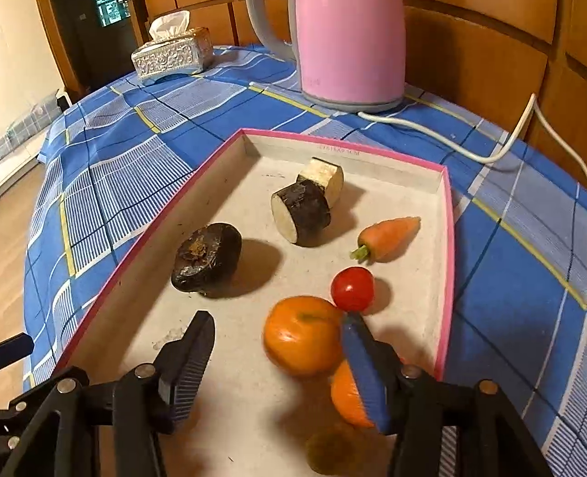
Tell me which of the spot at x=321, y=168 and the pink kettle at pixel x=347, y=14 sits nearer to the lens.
The spot at x=321, y=168.
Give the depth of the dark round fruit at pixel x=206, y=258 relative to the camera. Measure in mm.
153 millimeters.
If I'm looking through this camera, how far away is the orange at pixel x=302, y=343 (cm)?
12.0 centimeters.
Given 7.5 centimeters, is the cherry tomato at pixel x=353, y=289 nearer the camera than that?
No.
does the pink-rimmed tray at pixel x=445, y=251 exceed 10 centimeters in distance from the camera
Yes.
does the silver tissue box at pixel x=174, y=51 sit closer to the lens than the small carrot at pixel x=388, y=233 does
No.
